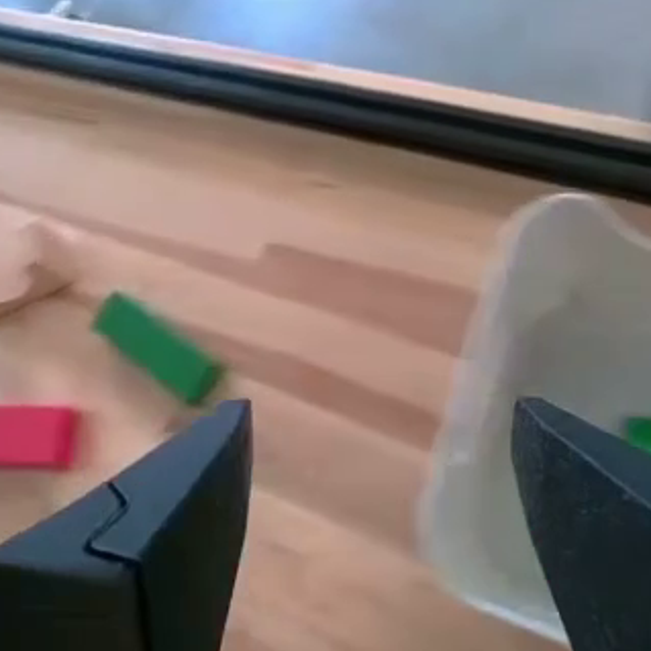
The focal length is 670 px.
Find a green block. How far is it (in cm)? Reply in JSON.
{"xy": [139, 333], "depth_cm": 34.0}
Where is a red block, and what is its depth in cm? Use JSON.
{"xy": [17, 433], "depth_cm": 33.6}
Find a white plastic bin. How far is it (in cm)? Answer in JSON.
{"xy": [629, 327], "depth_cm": 28.4}
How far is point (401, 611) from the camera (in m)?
0.273
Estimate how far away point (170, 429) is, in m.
0.331
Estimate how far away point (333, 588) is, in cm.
28.3
